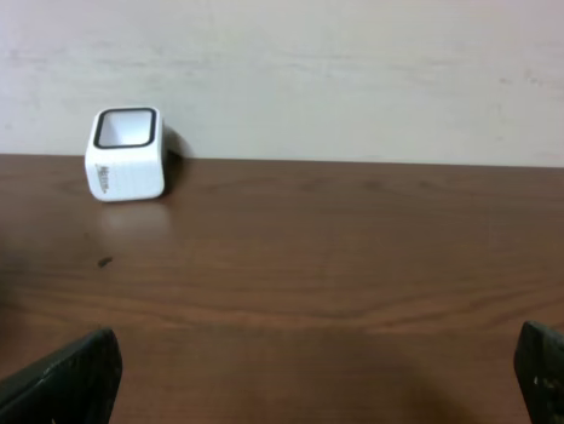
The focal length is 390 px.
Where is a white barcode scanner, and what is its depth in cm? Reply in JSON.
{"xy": [125, 150], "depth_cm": 46.9}
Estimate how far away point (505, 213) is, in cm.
48.1
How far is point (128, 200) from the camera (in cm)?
49.0
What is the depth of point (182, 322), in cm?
32.1
